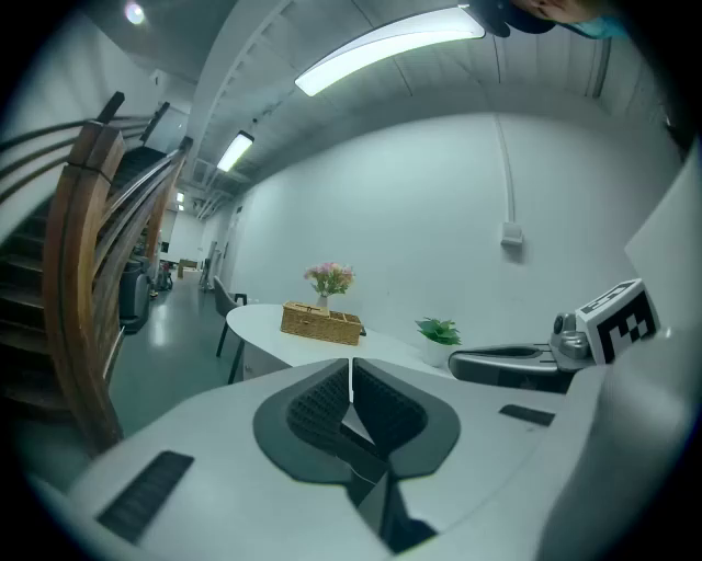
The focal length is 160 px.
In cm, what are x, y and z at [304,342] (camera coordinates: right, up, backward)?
(-16.6, -22.6, -55.7)

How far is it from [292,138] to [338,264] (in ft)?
7.54

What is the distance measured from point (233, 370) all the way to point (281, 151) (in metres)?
3.00

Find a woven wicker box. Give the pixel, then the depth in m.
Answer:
(321, 321), 0.613 m

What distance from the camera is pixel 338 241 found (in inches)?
45.43

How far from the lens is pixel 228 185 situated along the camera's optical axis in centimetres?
310.1

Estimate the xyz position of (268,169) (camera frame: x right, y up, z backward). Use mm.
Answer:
(-1448, 1930, -2409)

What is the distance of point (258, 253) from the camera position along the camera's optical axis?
1.91 m

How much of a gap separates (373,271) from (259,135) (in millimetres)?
2631

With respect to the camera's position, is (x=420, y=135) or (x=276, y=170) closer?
(x=420, y=135)

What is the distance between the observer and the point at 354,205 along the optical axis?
112.4 cm

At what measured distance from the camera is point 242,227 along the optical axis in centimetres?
251.4

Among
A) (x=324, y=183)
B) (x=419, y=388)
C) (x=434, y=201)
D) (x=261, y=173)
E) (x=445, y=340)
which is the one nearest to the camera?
(x=419, y=388)

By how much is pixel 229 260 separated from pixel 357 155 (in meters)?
2.82

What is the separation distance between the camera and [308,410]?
0.214ft

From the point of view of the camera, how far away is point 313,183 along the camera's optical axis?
4.881ft

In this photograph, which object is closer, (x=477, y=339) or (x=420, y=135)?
(x=477, y=339)

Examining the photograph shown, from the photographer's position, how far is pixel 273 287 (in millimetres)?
1548

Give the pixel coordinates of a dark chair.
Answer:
(226, 310)
